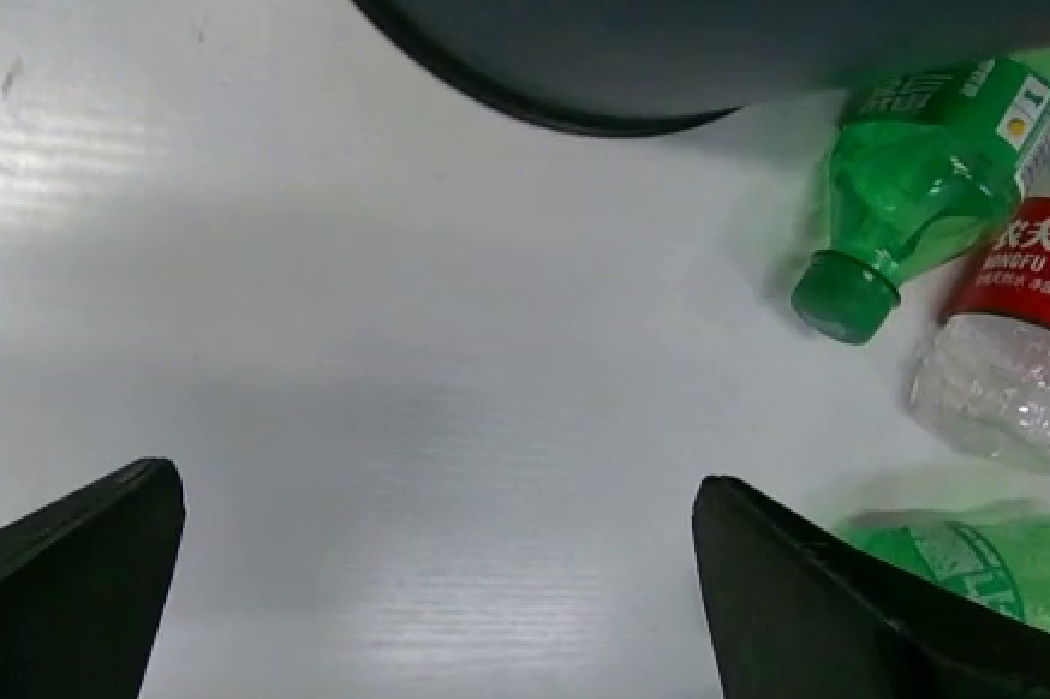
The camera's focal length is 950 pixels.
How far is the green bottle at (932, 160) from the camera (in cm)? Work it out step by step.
Physical span: about 6.6 cm
Opposite edges: (848, 101), (1007, 212)
Apparent span = sqrt((1007 - 848)^2 + (212 - 101)^2) = 194 px
Distance = focal length * physical span / apparent span = 950 * 6.6 / 194 = 32.3 cm
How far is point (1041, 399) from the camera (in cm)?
32.6
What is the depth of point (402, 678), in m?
0.309
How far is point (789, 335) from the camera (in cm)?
34.6
